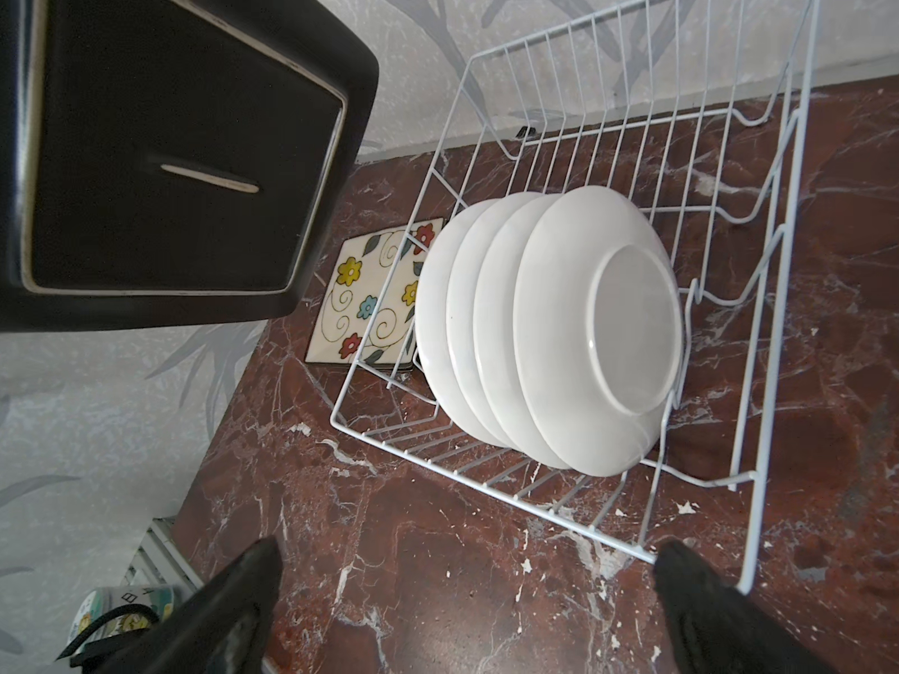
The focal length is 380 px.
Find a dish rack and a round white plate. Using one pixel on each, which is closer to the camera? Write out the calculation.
Dish rack: pixel (582, 94), depth ≈ 50.2 cm
Round white plate: pixel (597, 310), depth ≈ 23.9 cm
Depths: 23.9 < 50.2
Answer: round white plate
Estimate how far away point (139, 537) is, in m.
0.660
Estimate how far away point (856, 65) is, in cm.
36.5
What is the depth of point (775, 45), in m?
0.387
